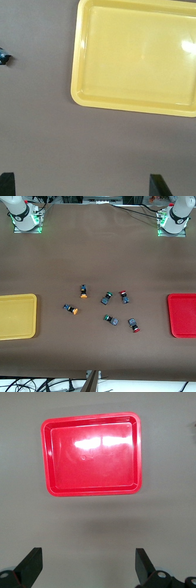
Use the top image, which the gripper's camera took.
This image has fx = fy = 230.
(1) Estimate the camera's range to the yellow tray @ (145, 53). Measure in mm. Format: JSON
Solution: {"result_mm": 559}
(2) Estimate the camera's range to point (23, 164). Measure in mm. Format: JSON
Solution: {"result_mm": 606}
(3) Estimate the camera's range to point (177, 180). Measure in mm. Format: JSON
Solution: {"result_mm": 599}
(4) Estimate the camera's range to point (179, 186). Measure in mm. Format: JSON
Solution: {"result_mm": 601}
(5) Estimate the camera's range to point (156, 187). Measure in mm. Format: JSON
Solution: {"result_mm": 129}
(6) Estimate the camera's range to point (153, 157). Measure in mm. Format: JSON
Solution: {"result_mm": 592}
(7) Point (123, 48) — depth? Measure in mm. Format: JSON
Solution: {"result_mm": 559}
